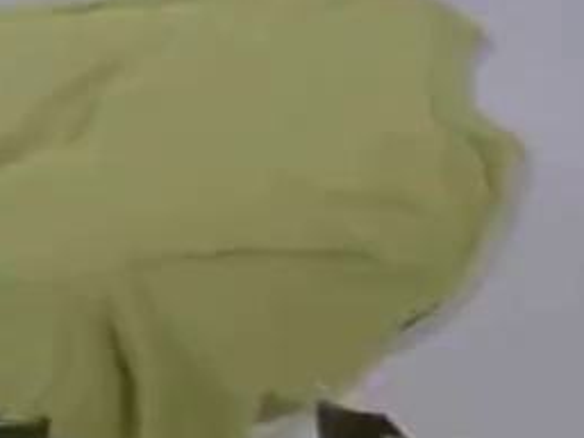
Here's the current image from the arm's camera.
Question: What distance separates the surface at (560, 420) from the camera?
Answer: 9.9in

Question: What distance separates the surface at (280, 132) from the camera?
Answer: 16.2in

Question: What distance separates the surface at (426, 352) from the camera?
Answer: 10.9in

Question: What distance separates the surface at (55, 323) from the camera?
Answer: 11.1in

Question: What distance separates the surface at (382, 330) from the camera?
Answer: 11.2in

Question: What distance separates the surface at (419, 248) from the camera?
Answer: 12.8in

